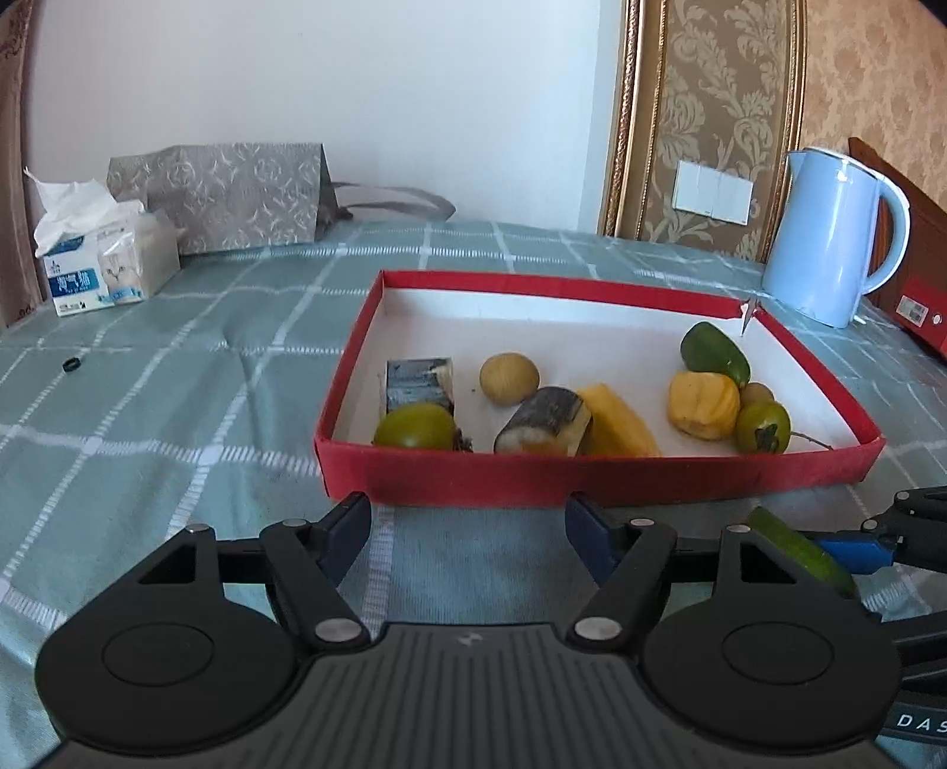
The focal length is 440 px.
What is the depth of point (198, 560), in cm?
7.7
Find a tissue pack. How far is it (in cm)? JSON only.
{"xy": [119, 262], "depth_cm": 30.2}
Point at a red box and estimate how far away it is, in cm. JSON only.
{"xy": [392, 476], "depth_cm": 16.4}
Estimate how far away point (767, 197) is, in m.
0.648
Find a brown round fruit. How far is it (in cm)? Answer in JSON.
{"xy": [508, 375], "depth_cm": 22.2}
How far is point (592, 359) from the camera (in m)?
0.285
